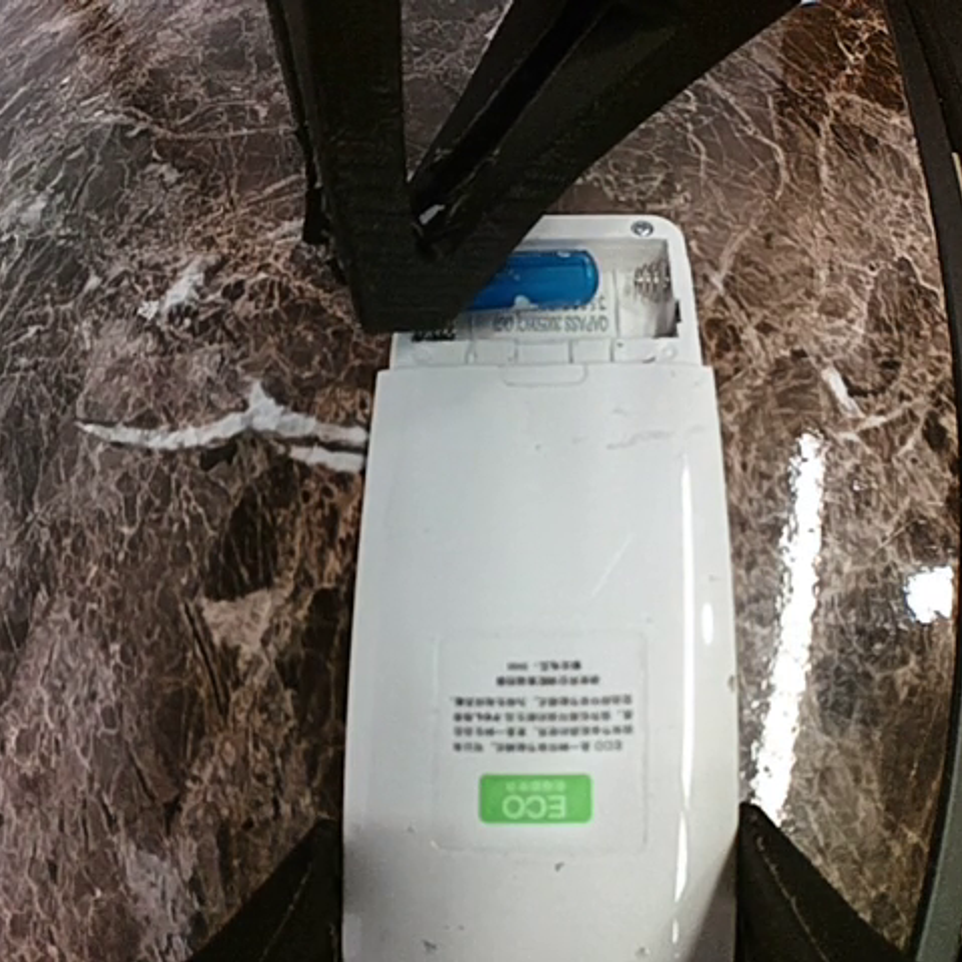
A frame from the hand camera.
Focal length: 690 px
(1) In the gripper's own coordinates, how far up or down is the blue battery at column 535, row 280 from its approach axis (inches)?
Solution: 3 in up
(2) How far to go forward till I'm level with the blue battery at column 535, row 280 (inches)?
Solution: 2 in
